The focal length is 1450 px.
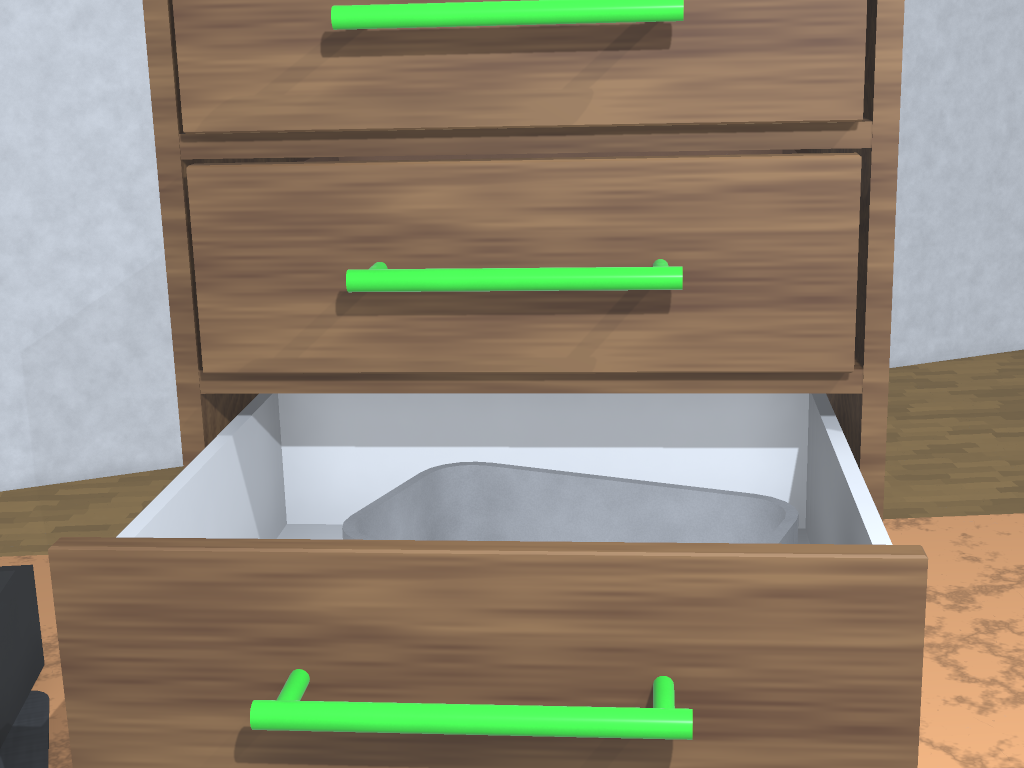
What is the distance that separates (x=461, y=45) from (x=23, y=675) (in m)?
0.536

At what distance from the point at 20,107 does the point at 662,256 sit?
3367 millimetres

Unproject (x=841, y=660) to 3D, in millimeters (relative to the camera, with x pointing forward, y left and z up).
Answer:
(537, -122, -103)

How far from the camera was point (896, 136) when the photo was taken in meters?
0.697

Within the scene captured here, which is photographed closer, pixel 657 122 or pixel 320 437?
pixel 657 122

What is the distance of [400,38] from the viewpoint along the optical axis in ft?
2.281

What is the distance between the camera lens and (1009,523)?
1.237 meters

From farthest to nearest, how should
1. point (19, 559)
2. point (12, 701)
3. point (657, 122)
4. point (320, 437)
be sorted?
point (19, 559), point (12, 701), point (320, 437), point (657, 122)

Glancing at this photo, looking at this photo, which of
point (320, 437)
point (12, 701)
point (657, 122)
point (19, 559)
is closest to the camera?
point (657, 122)

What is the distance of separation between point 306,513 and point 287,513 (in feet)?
0.039

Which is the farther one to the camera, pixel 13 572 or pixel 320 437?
pixel 13 572

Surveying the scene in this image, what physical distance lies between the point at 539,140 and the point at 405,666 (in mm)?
284

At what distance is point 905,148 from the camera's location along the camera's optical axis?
4.794m

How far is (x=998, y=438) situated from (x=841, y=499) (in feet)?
12.117

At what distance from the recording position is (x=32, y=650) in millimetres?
984

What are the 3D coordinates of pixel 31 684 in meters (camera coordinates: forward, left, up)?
(0.978, 0.325, -0.203)

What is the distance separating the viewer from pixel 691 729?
51.1 centimetres

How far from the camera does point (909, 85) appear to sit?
186.76 inches

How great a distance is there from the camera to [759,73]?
68.4 centimetres

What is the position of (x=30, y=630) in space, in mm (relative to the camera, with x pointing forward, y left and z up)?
(981, 327, -167)

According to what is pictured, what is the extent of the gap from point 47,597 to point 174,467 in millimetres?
3024

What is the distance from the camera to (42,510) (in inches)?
148.51
